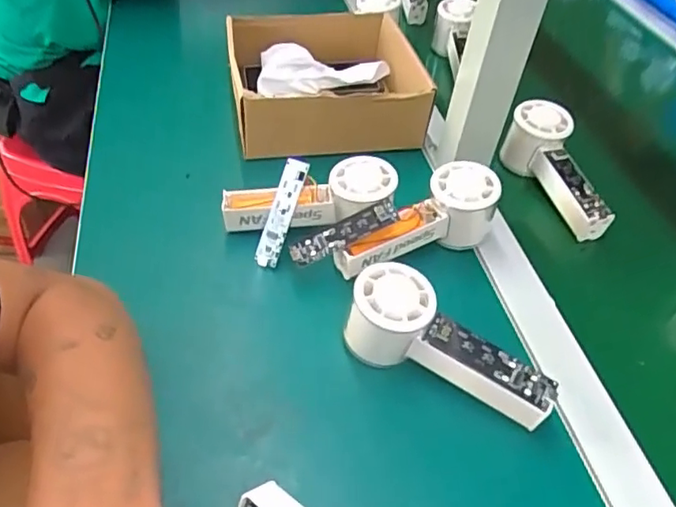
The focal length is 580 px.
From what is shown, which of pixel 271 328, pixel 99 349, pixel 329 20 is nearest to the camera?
pixel 99 349

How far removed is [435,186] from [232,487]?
289 millimetres

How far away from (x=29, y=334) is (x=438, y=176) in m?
0.34

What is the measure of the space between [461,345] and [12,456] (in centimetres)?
107.5

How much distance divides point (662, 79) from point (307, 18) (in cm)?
67.0

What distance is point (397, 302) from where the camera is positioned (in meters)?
0.40

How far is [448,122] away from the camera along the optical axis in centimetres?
58.3

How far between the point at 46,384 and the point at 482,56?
41.9 centimetres

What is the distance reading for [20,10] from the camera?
864mm

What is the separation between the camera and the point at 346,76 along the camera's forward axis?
2.308 ft

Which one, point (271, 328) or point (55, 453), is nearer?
point (55, 453)

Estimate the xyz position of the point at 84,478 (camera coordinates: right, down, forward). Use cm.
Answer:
(-10.2, 9.0, 22.6)

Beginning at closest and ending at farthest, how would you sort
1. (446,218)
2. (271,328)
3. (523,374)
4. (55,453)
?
(55,453), (523,374), (271,328), (446,218)

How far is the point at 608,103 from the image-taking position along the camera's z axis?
1.23 meters

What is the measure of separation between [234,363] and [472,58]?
330 mm

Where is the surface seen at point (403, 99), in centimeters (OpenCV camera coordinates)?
(6.4, -15.1, 57.5)

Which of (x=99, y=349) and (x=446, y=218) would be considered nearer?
(x=99, y=349)

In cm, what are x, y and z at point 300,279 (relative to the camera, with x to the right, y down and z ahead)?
(-3.1, 2.1, 47.1)

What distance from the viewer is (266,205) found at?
0.50m

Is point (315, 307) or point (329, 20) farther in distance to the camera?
point (329, 20)

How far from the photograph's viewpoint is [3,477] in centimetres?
108.6

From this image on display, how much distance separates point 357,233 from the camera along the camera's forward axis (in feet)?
1.55

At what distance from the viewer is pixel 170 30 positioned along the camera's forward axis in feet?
2.90
